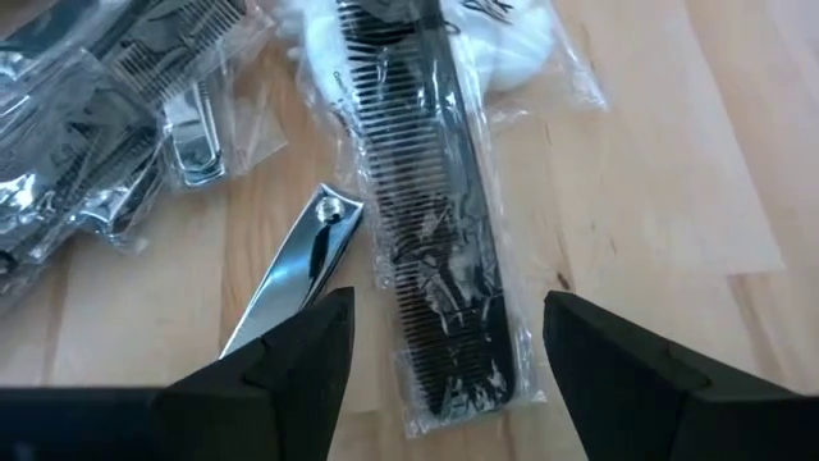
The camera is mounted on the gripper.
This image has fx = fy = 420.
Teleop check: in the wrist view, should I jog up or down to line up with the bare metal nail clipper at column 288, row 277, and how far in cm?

0.3 centimeters up

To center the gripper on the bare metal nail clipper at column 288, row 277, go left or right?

Left

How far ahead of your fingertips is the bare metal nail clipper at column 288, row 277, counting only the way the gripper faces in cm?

0.9 centimeters

